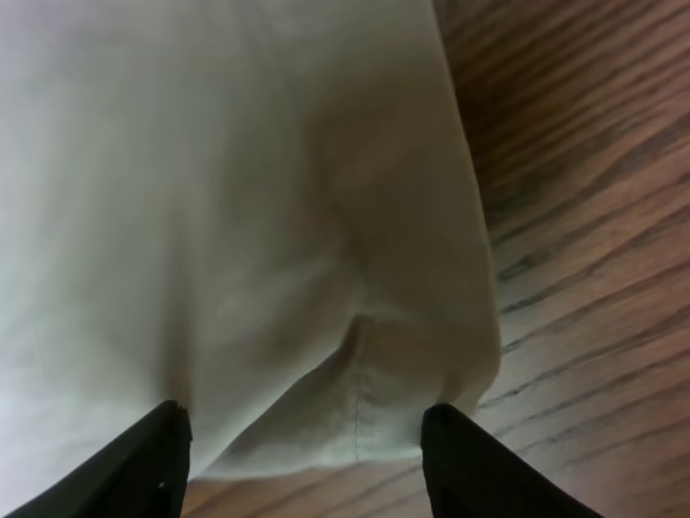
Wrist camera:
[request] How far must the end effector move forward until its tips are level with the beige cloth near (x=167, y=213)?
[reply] 2.2 cm.
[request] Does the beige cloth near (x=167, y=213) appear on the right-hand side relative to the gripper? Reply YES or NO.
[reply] NO.
